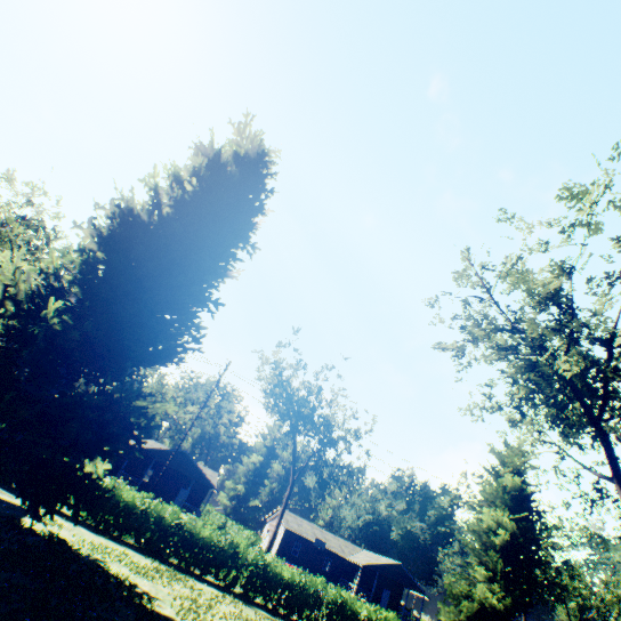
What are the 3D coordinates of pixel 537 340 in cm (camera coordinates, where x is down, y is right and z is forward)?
(141, 1078, 1707)

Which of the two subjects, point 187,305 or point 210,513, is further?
point 210,513

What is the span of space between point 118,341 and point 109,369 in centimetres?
147

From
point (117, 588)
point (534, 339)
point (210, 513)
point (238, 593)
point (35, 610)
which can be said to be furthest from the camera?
point (210, 513)

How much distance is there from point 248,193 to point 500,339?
54.8 ft

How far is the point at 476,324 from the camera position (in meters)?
20.6

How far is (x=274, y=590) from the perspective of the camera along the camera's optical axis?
1982 centimetres

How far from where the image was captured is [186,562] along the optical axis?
1914 centimetres

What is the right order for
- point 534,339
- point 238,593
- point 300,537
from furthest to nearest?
point 300,537, point 238,593, point 534,339

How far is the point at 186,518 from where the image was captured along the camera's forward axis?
20515 millimetres

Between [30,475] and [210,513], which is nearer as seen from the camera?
[30,475]

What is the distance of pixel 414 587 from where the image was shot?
162 feet

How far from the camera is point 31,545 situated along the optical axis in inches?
448

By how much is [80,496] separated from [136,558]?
625 cm

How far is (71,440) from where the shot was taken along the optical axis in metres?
12.5

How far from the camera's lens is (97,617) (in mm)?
8798

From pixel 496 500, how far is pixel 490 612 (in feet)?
22.0

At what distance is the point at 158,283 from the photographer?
13.8m

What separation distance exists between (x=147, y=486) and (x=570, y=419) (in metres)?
44.8

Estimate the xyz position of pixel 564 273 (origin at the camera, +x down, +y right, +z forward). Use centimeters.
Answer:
(-175, 1181, 1662)

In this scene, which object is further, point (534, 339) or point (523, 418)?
point (523, 418)

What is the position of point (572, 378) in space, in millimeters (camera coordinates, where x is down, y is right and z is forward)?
(3626, 14107, 19286)

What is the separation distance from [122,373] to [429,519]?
2715 inches
